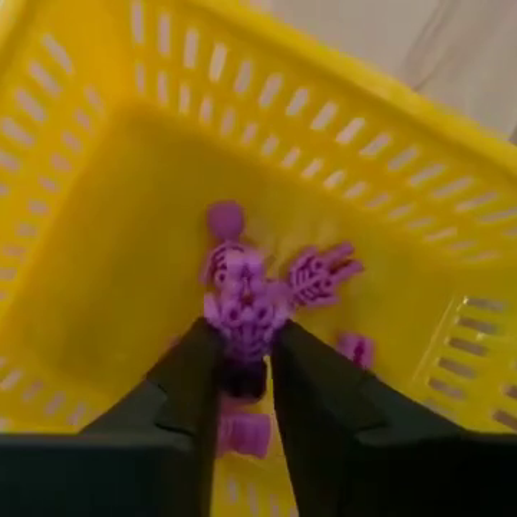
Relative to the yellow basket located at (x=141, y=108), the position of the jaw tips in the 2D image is lower.
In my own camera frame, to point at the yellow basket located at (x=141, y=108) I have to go up.
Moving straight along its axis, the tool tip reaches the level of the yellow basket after 5.5 centimetres.
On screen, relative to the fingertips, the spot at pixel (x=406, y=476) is lower.
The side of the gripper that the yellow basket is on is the left.
